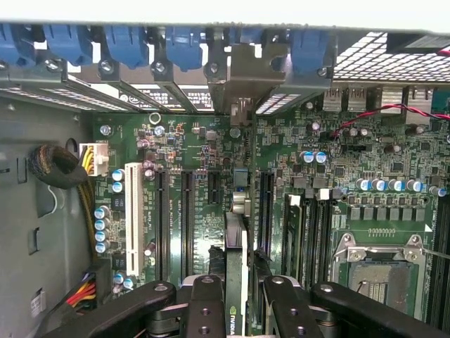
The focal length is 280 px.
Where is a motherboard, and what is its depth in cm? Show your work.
Pixel: (336, 207)
Endpoints: (96, 227), (438, 209)
Size in the image = √((438 − 96)² + (227 − 209)²) = 342 px
Real size ≈ 27.1 cm
Distance = focal length × real size ÷ size in the image = 280 × 27.1 ÷ 342 = 22.2 cm
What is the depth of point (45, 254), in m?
0.172
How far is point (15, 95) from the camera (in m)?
0.129
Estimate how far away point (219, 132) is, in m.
0.214
